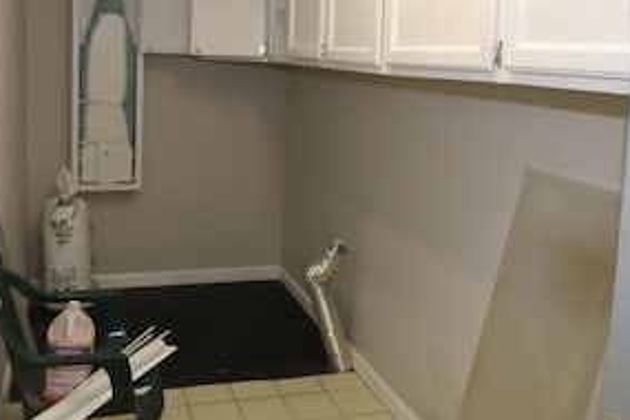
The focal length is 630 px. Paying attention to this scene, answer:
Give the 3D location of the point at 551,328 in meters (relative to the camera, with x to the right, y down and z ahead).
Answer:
(0.62, 0.30, 1.81)

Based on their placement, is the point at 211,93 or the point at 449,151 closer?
the point at 449,151

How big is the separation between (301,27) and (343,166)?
0.94 metres

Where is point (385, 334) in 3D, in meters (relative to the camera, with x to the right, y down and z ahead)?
(0.31, 0.55, 3.03)

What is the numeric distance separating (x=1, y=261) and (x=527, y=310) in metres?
1.79

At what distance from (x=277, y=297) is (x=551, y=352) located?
2503 millimetres

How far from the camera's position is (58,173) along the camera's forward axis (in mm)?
3747

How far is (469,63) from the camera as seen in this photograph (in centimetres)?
161

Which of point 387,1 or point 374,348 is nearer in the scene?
point 387,1

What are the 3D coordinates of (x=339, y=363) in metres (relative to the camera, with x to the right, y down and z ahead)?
(0.10, 0.73, 3.28)

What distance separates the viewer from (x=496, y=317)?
2027 mm

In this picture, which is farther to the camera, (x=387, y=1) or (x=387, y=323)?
(x=387, y=323)

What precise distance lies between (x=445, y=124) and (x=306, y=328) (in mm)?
1663

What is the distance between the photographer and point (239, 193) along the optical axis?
4353 mm

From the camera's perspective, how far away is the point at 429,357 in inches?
105

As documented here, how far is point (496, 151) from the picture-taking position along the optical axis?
2224mm

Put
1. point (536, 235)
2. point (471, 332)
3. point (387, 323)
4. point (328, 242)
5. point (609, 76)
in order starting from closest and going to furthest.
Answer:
1. point (609, 76)
2. point (536, 235)
3. point (471, 332)
4. point (387, 323)
5. point (328, 242)

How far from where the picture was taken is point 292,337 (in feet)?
11.8

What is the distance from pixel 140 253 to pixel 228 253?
606 millimetres

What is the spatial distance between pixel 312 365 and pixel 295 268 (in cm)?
103

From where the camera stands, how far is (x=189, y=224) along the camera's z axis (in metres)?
4.27

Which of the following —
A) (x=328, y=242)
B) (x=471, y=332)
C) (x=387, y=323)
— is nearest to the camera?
(x=471, y=332)

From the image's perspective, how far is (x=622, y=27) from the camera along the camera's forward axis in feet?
3.84
